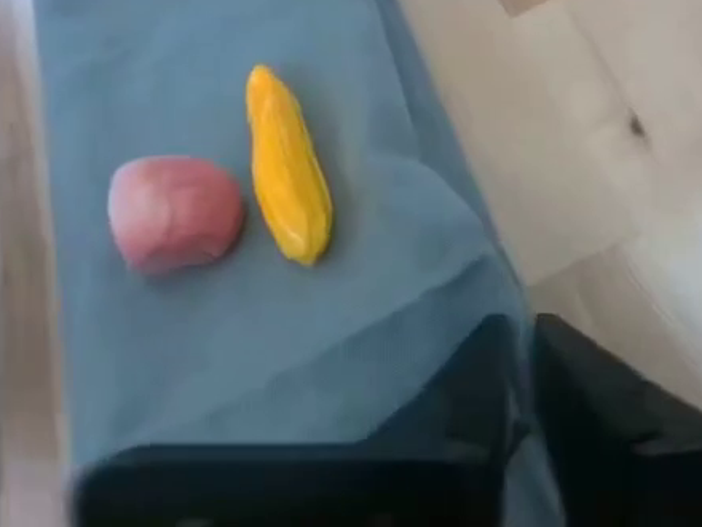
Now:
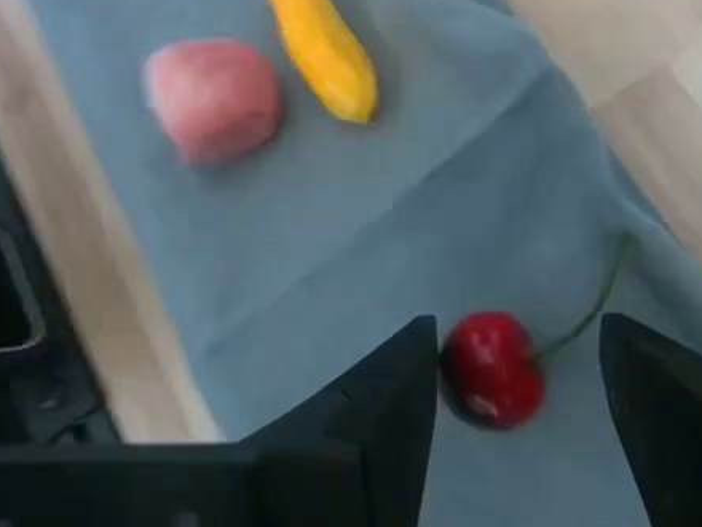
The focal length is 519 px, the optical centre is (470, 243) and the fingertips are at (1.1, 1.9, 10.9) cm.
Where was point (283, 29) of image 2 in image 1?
[254, 160]
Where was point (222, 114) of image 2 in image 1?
[171, 232]
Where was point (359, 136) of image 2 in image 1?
[303, 274]
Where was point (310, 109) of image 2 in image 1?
[264, 237]
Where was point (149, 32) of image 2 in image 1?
[138, 139]
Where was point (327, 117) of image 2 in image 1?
[276, 250]
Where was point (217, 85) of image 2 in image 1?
[174, 204]
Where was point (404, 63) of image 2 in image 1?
[361, 211]
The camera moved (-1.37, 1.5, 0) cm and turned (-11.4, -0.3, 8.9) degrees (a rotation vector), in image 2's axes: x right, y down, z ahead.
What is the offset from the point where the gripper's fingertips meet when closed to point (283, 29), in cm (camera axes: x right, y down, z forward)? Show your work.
Same point in image 1: (254, 160)
Lens distortion: small
Corrected for the turn = (254, 160) rotated by (11.4, 0.3, -8.9) degrees = (228, 87)
Shift in y = 87 − 29 = 58 px
Pixels from centre = 87 − 243 = -156 px
Depth = (focal length × move down − pixels from centre × move ahead) / shift = (519 × 1.5 − (-156) × 0) / 58 = (778.5 − 0) / 58 = 778.5 / 58 = 13.4 cm
Right of the camera = (x − centre x) × depth / focal length = (283 − 470) × 13.4 / 519 = -4.8 cm
Down from the camera = (y − centre y) × depth / focal length = (29 − 243) × 13.4 / 519 = -5.5 cm
Offset = (right, down, depth) − fingertips = (-4.8, -5.5, 13.4) − (1.1, 1.9, 10.9) = (-5.9, -7.4, 2.5) cm
Between the fingers? no
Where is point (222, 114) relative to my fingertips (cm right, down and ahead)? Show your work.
Same point in image 1: (171, 232)
Lens distortion: small
Corrected for the turn = (171, 232) rotated by (11.4, 0.3, -8.9) degrees = (164, 175)
Shift in y = 175 − 114 = 61 px
Pixels from centre = 175 − 243 = -68 px
Depth = (focal length × move down − pixels from centre × move ahead) / shift = (519 × 1.5 − (-68) × 0) / 61 = (778.5 − 0) / 61 = 778.5 / 61 = 12.8 cm
Right of the camera = (x − centre x) × depth / focal length = (222 − 470) × 12.8 / 519 = -6.1 cm
Down from the camera = (y − centre y) × depth / focal length = (114 − 243) × 12.8 / 519 = -3.2 cm
Offset = (right, down, depth) − fingertips = (-6.1, -3.2, 12.8) − (1.1, 1.9, 10.9) = (-7.2, -5.1, 1.9) cm
Between the fingers? no
